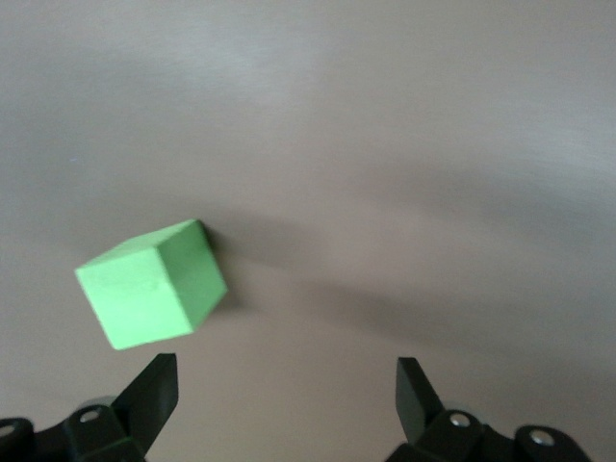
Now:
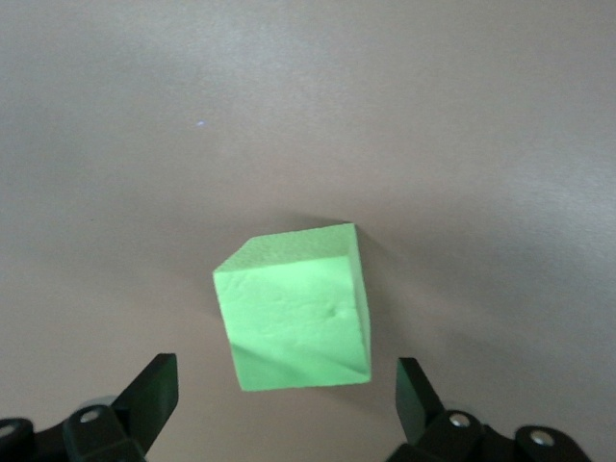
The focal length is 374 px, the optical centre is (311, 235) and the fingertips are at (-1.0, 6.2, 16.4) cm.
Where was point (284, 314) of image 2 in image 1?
[125, 292]
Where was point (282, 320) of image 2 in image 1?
[125, 296]
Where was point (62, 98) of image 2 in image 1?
out of view
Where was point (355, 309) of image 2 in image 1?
[168, 282]
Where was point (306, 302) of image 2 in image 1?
[137, 282]
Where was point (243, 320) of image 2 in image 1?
[102, 300]
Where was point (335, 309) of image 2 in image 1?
[155, 284]
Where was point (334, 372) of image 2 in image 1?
[167, 327]
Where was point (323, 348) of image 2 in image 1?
[155, 312]
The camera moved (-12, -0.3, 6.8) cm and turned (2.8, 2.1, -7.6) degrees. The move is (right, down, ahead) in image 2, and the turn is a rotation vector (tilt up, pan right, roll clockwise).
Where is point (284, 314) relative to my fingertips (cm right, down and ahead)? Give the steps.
Same point in image 1: (125, 292)
Lens distortion: small
Without the rotation = (125, 292) rotated by (-2.8, -2.1, 7.6) degrees = (99, 285)
Shift in x = 99 - 284 = -185 px
Pixels from centre = 99 - 311 = -212 px
Depth = (focal length * move right - pixels from centre * move ahead) / shift = (374 * (-12) - (-212) * 6.8) / (-185) = (-4488 - (-1441.6)) / (-185) = -3046.4 / (-185) = 16.5 cm
Right of the camera = (x - centre x) * depth / focal length = (284 - 311) * 16.5 / 374 = -1.2 cm
Down from the camera = (y - centre y) * depth / focal length = (314 - 235) * 16.5 / 374 = 3.5 cm
From the fingertips = (right, down, depth) - fingertips = (-1.2, 3.5, 16.5) - (-1.0, 6.2, 16.4) = (-0.2, -2.7, 0.1) cm
If I closed now, would that point be between the fingertips? no
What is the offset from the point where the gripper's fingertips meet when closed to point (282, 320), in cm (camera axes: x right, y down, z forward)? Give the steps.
Same point in image 1: (125, 296)
Lens distortion: small
Without the rotation = (125, 296) rotated by (-2.8, -2.1, 7.6) degrees = (98, 289)
Shift in x = 98 - 282 = -184 px
Pixels from centre = 98 - 311 = -213 px
Depth = (focal length * move right - pixels from centre * move ahead) / shift = (374 * (-12) - (-213) * 6.8) / (-184) = (-4488 - (-1448.4)) / (-184) = -3039.6 / (-184) = 16.5 cm
Right of the camera = (x - centre x) * depth / focal length = (282 - 311) * 16.5 / 374 = -1.3 cm
Down from the camera = (y - centre y) * depth / focal length = (320 - 235) * 16.5 / 374 = 3.8 cm
From the fingertips = (right, down, depth) - fingertips = (-1.3, 3.8, 16.5) - (-1.0, 6.2, 16.4) = (-0.3, -2.4, 0.1) cm
If I closed now, would that point be between the fingertips? no
